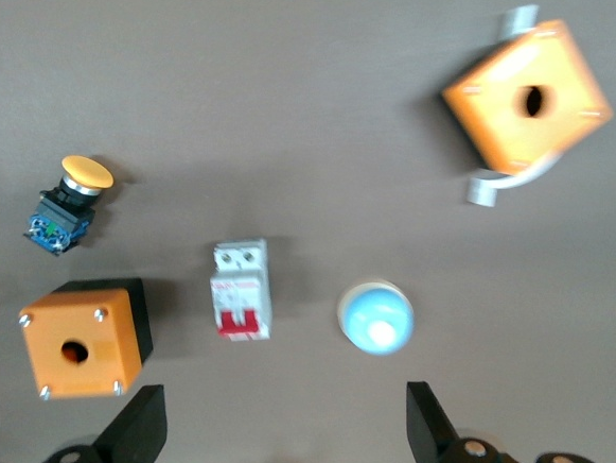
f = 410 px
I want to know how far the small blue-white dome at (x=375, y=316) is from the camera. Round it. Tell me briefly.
Around 0.34 m.
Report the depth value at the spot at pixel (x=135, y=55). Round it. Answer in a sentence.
That's 0.33 m.
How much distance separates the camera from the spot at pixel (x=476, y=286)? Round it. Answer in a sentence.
The depth is 0.37 m.
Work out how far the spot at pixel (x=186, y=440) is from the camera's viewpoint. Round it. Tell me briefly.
Estimated at 0.42 m.
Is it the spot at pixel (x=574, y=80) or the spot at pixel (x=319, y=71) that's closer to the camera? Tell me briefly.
Going with the spot at pixel (x=574, y=80).
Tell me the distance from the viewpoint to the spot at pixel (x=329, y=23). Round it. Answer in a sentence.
The depth is 0.32 m.
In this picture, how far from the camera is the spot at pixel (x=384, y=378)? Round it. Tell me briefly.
Around 0.40 m.
